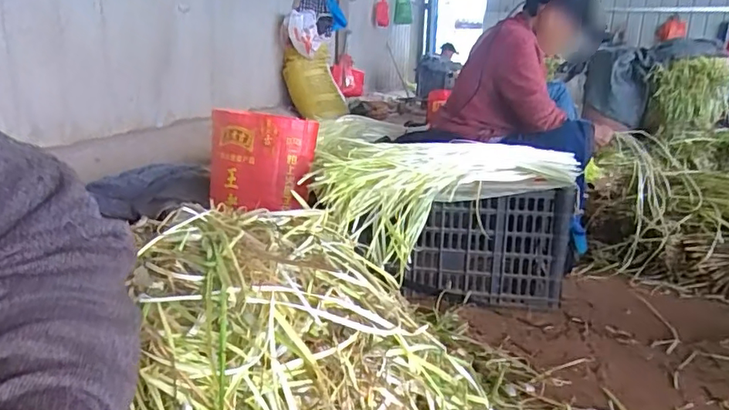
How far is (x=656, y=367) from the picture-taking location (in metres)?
1.06

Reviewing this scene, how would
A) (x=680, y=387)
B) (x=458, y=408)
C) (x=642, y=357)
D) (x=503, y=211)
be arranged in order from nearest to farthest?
(x=458, y=408)
(x=680, y=387)
(x=642, y=357)
(x=503, y=211)

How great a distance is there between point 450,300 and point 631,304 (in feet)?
1.49

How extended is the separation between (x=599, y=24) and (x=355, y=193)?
37.72 inches

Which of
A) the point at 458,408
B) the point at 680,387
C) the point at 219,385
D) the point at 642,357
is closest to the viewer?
the point at 219,385

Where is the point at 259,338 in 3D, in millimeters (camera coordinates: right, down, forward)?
(-105, 134, 534)

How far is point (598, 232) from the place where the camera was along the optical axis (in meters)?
1.71

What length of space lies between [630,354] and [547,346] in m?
0.17

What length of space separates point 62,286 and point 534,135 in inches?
57.97

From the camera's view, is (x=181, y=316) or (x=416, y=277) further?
(x=416, y=277)

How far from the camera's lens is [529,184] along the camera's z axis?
122.9 centimetres

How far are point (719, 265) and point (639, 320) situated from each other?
385 mm

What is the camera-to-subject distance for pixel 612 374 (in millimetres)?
1010

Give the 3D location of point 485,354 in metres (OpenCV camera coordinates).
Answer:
(0.229, 0.283, 1.023)

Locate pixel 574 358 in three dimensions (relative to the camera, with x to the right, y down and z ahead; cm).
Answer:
(41.3, 30.2, 106.0)

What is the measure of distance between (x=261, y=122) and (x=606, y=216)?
3.662 feet

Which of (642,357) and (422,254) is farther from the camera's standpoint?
(422,254)

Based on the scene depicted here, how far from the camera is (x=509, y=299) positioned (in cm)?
125.8

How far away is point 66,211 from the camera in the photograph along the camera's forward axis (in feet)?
0.93

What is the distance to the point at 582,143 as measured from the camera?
1.51 metres

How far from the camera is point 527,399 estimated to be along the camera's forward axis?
35.65 inches

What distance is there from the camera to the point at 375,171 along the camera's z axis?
1.18m

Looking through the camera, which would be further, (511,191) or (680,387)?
(511,191)
